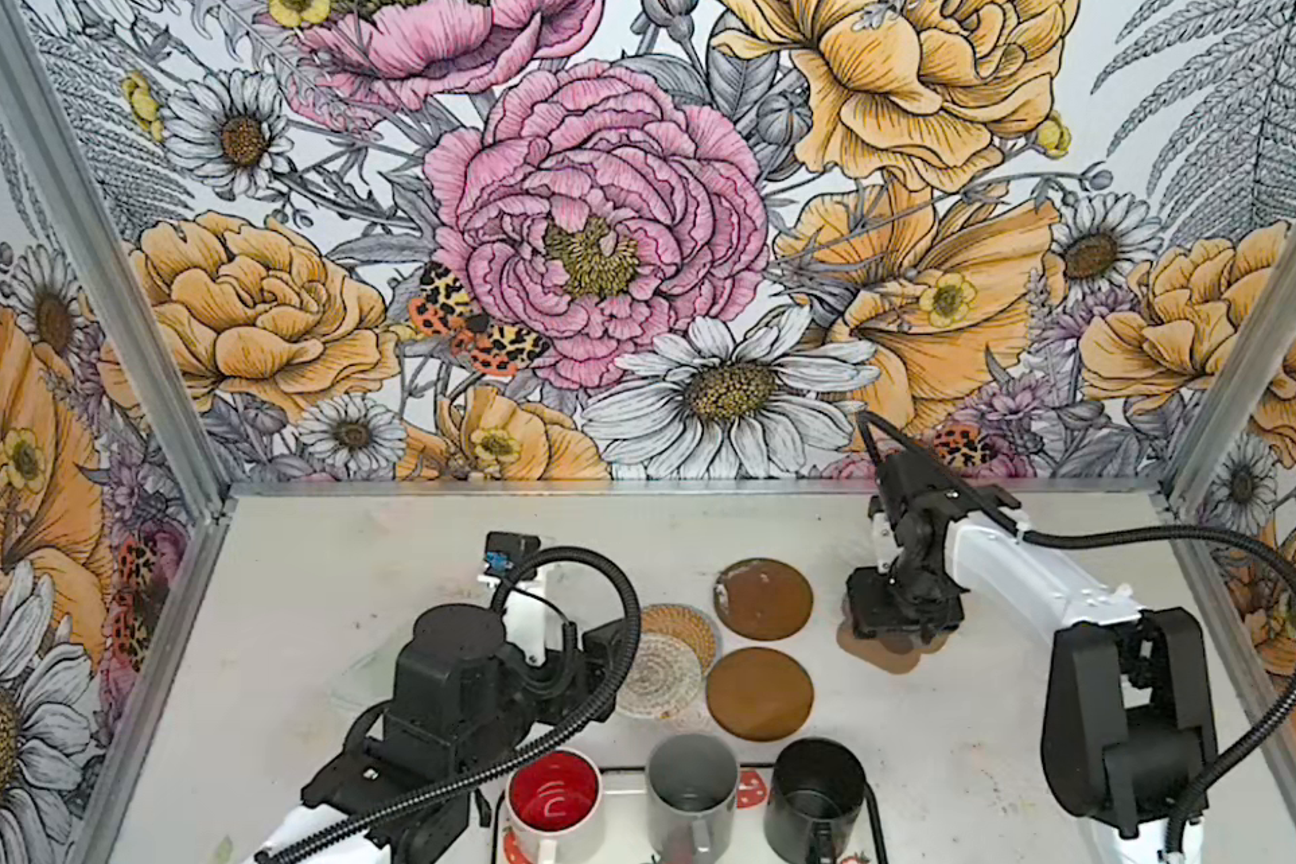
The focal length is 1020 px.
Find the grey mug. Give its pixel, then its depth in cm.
(691, 783), 91.0 cm
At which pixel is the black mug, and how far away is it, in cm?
(816, 796), 94.8 cm
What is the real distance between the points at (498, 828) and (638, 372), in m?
0.533
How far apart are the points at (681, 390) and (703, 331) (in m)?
0.085
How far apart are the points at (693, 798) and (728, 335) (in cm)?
51.0
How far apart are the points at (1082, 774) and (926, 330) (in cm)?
61.1
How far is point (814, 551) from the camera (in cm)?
122.4
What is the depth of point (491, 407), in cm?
120.1
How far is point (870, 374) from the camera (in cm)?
116.8
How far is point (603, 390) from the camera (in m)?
1.182
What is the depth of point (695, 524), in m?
1.228
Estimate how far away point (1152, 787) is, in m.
0.649
